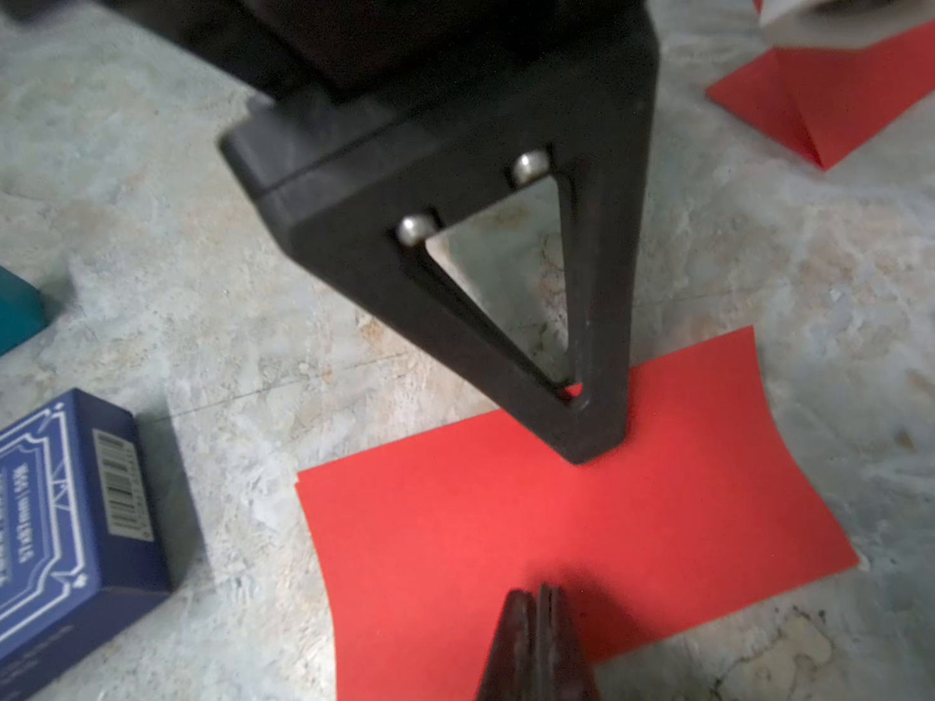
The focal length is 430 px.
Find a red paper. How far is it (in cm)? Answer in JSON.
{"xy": [689, 527], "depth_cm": 10.1}
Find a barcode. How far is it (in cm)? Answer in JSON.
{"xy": [127, 516], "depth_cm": 10.9}
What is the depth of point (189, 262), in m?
0.166
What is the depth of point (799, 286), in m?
0.129
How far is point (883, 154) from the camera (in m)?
0.150
